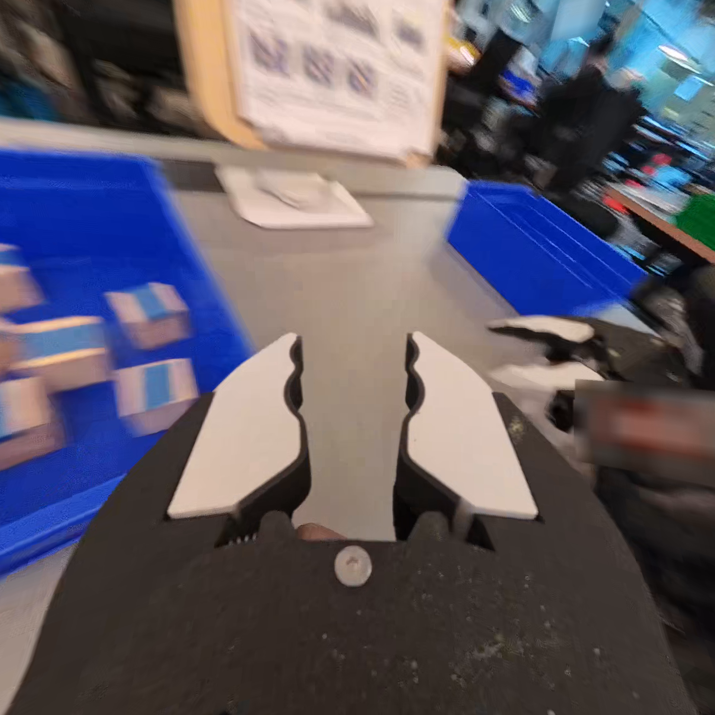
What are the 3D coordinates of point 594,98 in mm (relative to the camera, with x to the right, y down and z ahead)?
(2042, -2235, 2589)

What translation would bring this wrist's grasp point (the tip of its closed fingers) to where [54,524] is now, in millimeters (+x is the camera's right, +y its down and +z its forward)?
(-152, 95, 9)

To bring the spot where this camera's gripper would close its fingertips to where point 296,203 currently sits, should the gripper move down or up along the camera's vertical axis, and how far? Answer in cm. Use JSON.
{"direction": "up", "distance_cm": 24.8}

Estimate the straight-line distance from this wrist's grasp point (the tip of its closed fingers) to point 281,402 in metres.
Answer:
0.064

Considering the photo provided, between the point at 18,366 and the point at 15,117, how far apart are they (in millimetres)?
1955

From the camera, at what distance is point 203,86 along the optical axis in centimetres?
30.4

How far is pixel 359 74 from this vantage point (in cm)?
37.6

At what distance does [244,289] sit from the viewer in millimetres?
362

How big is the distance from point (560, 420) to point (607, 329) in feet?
0.324

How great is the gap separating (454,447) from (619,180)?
2.342m

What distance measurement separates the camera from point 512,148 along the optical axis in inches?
132.46

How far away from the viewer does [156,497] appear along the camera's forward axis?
2.48 inches

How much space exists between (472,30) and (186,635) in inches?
243.10

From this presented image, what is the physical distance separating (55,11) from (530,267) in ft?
6.513

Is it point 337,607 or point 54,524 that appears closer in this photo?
point 337,607

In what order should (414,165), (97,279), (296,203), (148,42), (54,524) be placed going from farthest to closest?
(148,42)
(296,203)
(414,165)
(97,279)
(54,524)

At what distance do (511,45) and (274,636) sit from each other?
11.250ft

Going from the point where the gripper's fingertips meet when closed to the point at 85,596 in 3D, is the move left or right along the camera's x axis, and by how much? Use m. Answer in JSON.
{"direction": "left", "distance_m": 0.043}

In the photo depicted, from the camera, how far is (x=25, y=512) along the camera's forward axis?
18.8 centimetres

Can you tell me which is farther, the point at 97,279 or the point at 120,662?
the point at 97,279

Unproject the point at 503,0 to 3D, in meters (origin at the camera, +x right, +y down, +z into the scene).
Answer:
(2.200, -5.392, 4.527)

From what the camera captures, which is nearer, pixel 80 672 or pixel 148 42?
pixel 80 672

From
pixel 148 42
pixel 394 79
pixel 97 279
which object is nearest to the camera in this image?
pixel 97 279

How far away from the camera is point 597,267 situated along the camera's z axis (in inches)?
21.92

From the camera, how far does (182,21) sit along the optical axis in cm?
28.3

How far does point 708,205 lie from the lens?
1.229 metres

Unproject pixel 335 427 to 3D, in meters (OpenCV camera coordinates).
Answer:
(-0.021, 0.067, 0.287)
